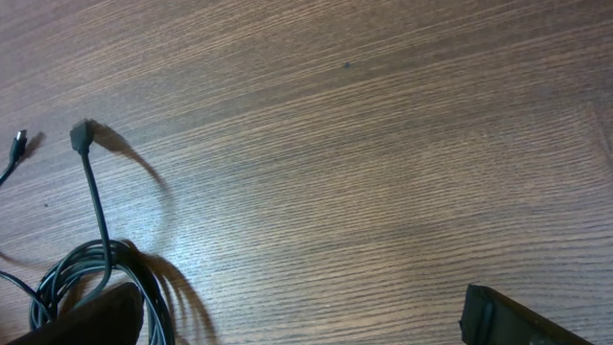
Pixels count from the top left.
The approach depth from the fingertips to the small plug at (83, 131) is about 175 mm.
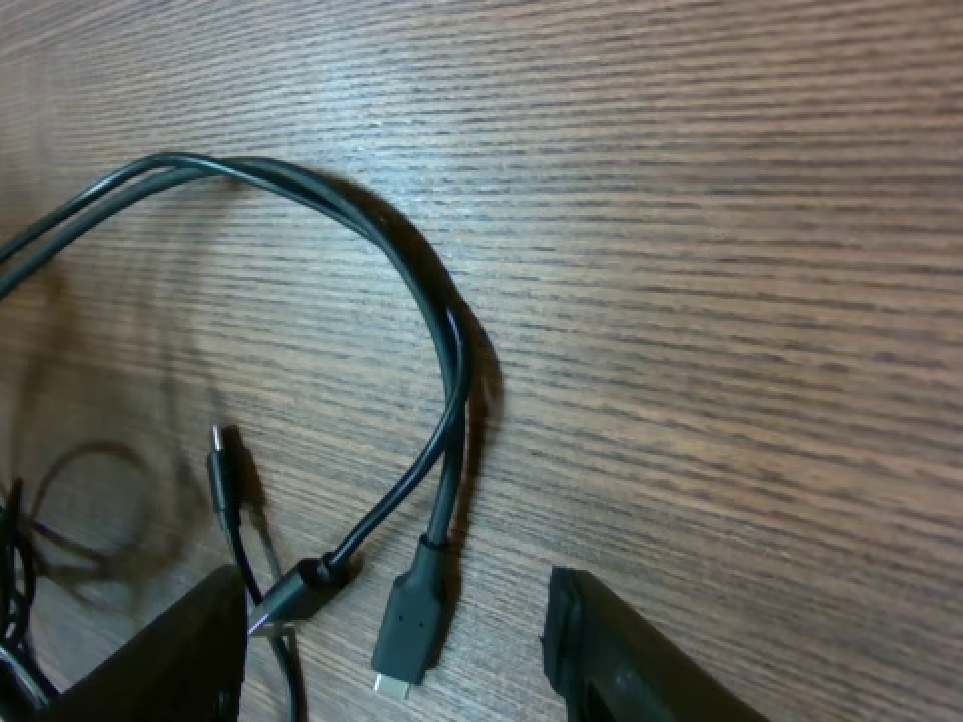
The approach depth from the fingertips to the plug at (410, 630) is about 32 mm.
